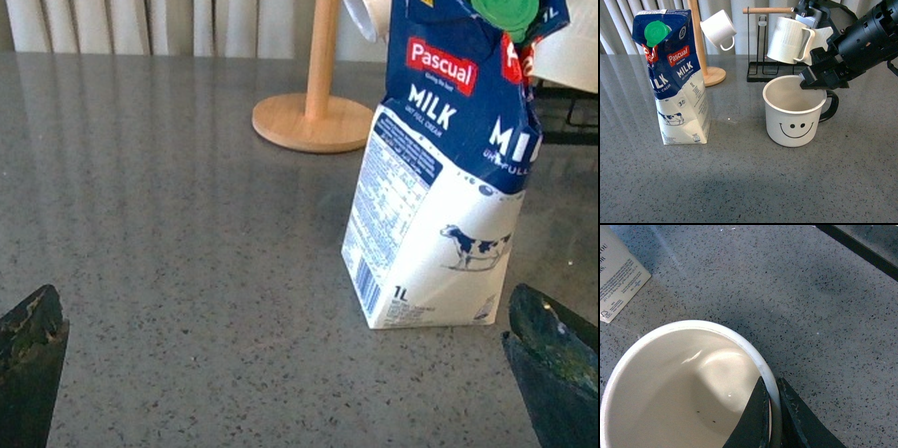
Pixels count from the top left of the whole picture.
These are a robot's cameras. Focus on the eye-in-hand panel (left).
**Question:** Test item: indicate whether the milk at [449, 133] is located left or right of the gripper.
Options: right | left
**Answer:** right

**Question:** What's the approach distance from the fingertips to the milk at [449, 133]?
Options: 15 cm | 29 cm
**Answer:** 15 cm

